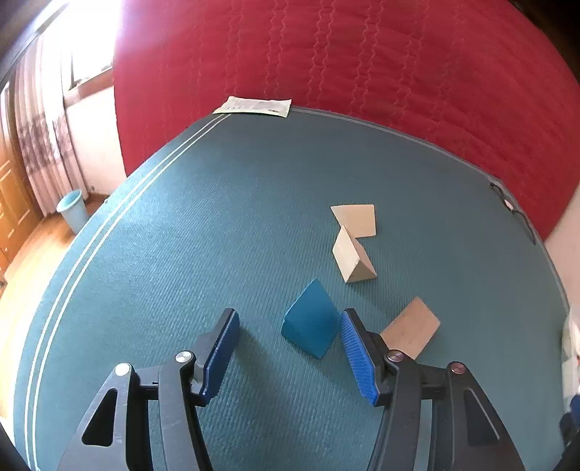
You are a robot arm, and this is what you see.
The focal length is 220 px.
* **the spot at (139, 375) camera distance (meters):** 0.066
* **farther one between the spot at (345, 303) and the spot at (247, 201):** spot at (247, 201)
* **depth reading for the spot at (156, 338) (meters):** 0.111
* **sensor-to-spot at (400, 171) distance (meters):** 0.279
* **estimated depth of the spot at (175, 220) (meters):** 0.173
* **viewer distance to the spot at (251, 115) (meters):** 0.356
